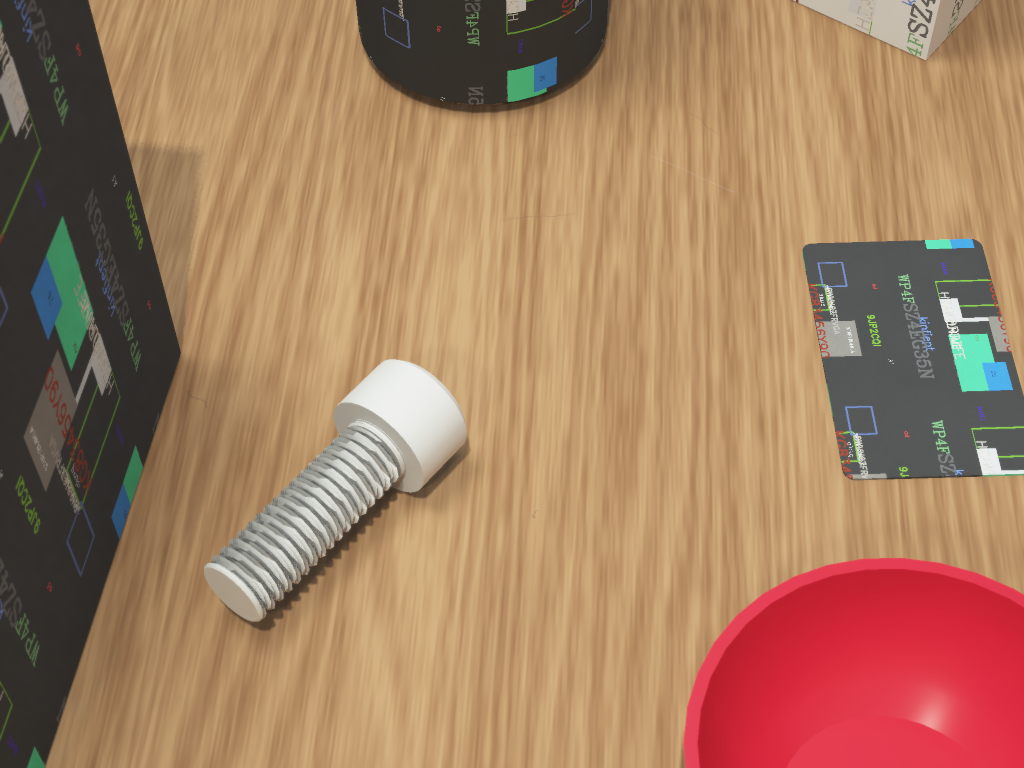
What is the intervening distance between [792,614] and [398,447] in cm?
11.0

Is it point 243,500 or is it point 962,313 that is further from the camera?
point 962,313

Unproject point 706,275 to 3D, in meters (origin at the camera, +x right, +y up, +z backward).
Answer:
(0.058, 0.032, -0.496)

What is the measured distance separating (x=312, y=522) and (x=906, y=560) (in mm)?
145

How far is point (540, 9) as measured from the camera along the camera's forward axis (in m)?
0.510

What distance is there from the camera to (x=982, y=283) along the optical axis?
49.2cm

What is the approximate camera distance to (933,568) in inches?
15.32

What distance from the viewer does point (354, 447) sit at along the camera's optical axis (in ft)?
1.410

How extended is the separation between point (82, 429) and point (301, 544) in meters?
0.060

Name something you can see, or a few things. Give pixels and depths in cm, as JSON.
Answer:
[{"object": "card", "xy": [916, 360], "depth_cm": 47.5}]

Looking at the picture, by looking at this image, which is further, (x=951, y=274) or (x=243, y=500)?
(x=951, y=274)

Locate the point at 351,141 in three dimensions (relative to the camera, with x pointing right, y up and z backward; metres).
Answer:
(-0.051, 0.077, -0.533)

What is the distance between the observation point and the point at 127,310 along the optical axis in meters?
0.428

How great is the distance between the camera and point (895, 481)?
450 millimetres

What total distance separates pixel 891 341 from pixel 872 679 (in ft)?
0.377

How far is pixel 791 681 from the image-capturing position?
398 mm

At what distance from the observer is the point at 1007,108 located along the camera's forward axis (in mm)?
539

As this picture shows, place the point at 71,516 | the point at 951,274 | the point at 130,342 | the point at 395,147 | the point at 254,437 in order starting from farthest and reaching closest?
the point at 395,147 > the point at 951,274 > the point at 254,437 > the point at 130,342 > the point at 71,516
